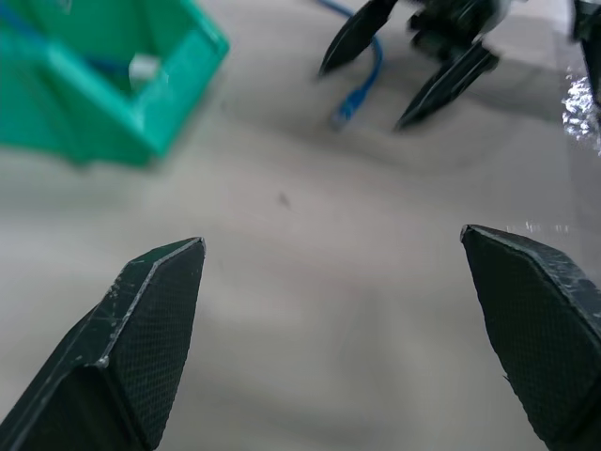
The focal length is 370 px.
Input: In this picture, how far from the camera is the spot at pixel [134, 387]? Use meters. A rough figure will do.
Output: 0.06
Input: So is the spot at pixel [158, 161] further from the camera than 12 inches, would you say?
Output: no
